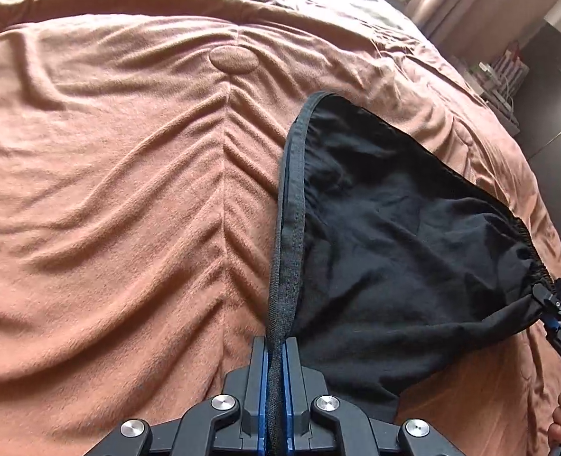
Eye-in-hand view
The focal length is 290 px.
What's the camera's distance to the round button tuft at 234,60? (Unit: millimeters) Its depth is about 294 millimeters.
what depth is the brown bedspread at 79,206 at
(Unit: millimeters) I'd say 165 millimeters.
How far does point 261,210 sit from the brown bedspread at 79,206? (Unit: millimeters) Around 131 millimeters, point to point.
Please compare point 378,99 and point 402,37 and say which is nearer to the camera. I'd say point 378,99.
